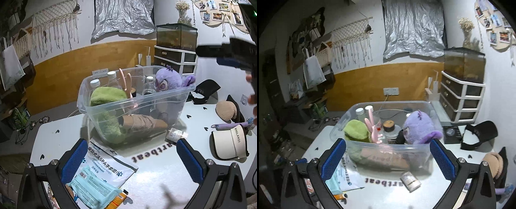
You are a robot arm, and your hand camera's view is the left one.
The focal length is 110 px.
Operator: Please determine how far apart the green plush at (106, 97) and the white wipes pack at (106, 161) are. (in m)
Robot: 0.205 m
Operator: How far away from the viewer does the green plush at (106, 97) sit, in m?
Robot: 0.286 m
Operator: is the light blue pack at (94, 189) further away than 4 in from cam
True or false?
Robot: true
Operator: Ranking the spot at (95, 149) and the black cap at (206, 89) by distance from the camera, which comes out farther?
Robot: the black cap at (206, 89)
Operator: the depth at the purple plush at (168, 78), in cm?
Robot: 33.1 cm
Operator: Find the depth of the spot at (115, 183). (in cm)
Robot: 24.8 cm
